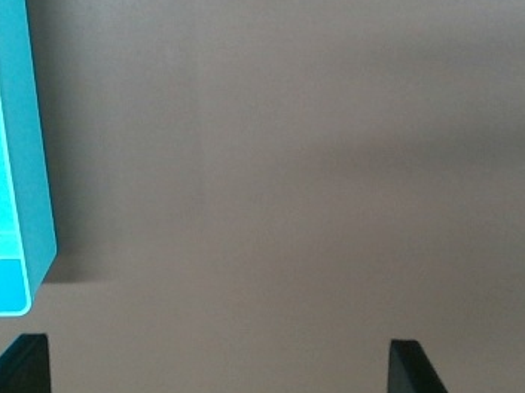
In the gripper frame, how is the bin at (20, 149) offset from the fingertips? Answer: Left by 7.9 inches; up by 1.4 inches; forward by 13.8 inches
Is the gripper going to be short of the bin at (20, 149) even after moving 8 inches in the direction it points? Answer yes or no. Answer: Yes
